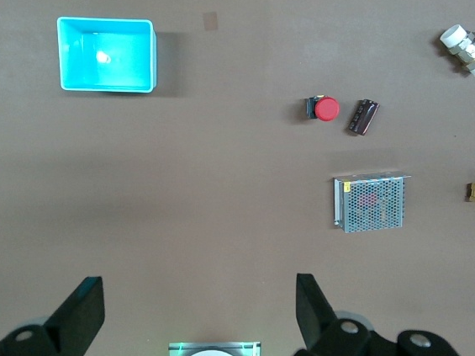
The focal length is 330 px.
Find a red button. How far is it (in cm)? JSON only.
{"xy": [326, 108], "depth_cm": 51.7}
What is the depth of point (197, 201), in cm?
62.1
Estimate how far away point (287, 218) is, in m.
0.632
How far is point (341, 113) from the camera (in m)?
0.593
